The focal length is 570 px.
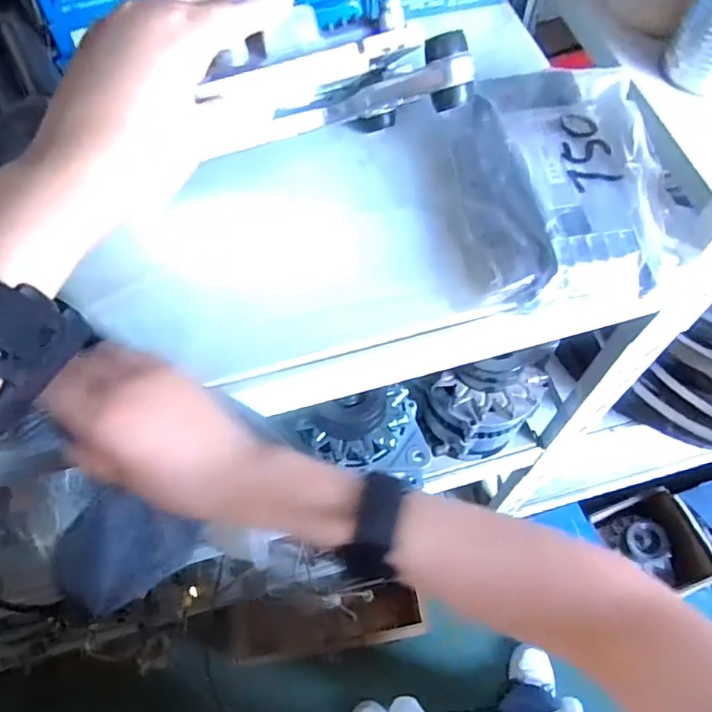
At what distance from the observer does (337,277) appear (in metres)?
0.451

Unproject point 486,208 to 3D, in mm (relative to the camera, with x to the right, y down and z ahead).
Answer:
(94, -102, 432)

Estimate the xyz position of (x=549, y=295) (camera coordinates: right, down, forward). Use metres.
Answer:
(0.131, -0.037, 0.396)

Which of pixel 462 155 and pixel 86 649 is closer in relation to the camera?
pixel 462 155

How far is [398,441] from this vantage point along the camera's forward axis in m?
0.612

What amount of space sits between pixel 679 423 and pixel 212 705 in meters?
0.950

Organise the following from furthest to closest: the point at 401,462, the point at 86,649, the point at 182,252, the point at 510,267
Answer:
1. the point at 86,649
2. the point at 401,462
3. the point at 182,252
4. the point at 510,267

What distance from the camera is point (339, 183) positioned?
1.616 feet

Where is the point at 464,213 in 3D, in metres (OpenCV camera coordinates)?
(0.080, -0.101, 0.440)

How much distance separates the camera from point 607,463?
4.300 feet

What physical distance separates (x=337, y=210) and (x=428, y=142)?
89mm

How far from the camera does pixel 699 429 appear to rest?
2.264ft

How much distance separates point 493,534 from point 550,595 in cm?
4.1

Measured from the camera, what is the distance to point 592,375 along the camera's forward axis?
59.4 centimetres

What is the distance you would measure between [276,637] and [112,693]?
0.331 metres

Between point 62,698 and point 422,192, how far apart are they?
1013 millimetres

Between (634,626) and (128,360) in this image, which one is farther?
(128,360)

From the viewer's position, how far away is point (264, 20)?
304 millimetres

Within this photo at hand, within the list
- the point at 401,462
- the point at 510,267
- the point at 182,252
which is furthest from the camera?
the point at 401,462

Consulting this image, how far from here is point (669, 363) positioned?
2.207ft

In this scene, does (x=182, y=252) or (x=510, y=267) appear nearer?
(x=510, y=267)

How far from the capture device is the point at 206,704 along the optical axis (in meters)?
1.011

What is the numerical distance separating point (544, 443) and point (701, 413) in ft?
0.593
